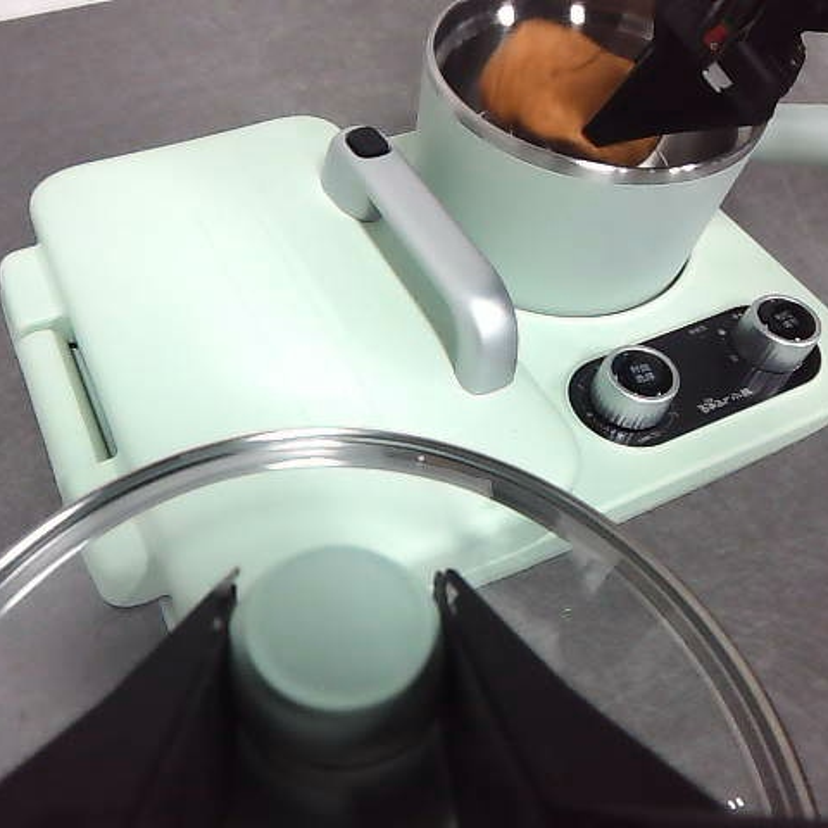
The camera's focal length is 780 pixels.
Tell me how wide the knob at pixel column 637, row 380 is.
3.3 centimeters
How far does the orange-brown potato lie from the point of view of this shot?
36.7 centimeters
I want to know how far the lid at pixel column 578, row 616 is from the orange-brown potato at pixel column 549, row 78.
24.6 centimeters
